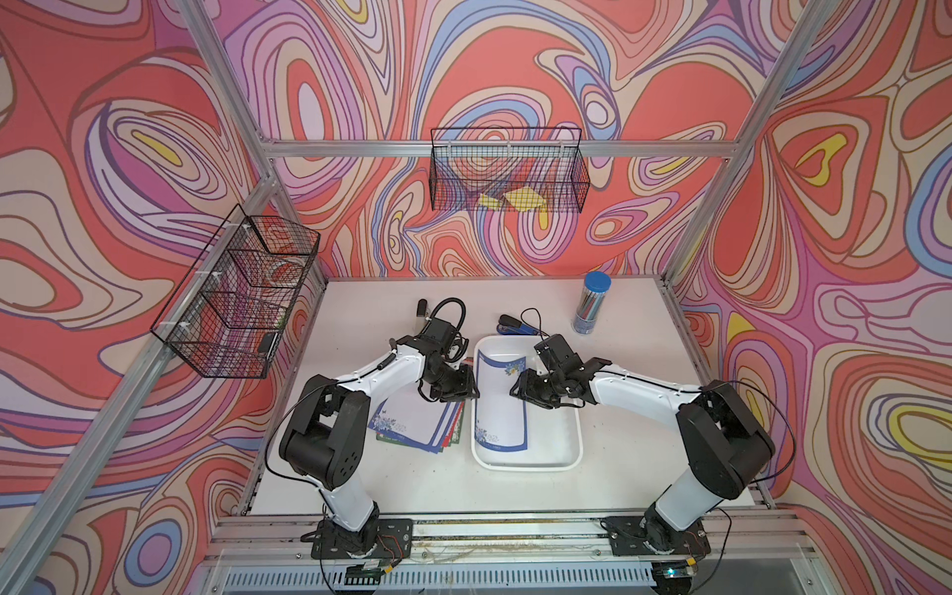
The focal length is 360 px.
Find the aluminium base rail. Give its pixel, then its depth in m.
(295, 555), 0.729 m
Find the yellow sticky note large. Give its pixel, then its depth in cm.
(524, 199), 92.5 cm
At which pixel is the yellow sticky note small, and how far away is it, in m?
(494, 204), 0.850 m
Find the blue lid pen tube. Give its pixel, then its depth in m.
(597, 285), 0.944 m
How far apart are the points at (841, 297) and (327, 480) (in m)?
0.918
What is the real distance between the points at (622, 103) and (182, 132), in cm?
93.2
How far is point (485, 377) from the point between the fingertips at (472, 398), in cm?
10.5
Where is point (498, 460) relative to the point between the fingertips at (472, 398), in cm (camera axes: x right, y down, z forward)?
6.1, 14.3, -2.4
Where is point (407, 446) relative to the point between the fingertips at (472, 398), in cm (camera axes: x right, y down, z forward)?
-15.6, 11.2, -1.8
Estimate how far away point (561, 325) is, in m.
1.097
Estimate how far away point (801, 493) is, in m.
0.757
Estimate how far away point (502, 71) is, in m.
0.814
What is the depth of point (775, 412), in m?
0.826
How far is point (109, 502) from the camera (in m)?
0.545
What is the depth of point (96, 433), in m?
0.516
